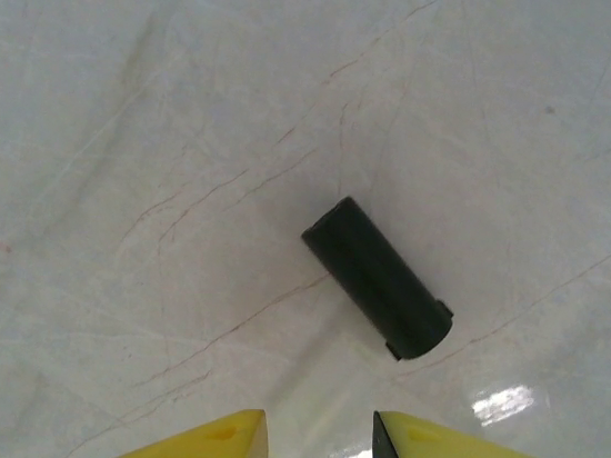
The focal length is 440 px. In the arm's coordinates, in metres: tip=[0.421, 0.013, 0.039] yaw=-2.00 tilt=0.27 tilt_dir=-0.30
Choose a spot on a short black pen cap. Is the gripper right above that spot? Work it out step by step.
Short black pen cap: pixel (377, 279)
Where the gripper would land: (323, 383)
Offset right in the image ≈ 0.012 m
Offset up in the image ≈ 0.031 m
Image right, in the arm's axes = (cos(yaw), sin(yaw)) = (cos(-2.00), sin(-2.00)) = (-0.416, -0.909)
Image up, in the arm's axes = (-sin(yaw), cos(yaw)) = (0.909, -0.416)
Move = offset right · image right + offset up · image up = 0.012 · (-0.416, -0.909) + 0.031 · (0.909, -0.416) = (0.023, -0.024) m
New position = tip + move = (0.421, 0.013) + (0.023, -0.024) = (0.444, -0.011) m
Distance to move = √(0.023² + (-0.024)²) = 0.033 m
Lined up (within 0.02 m)? 0.033 ≥ 0.02, so no
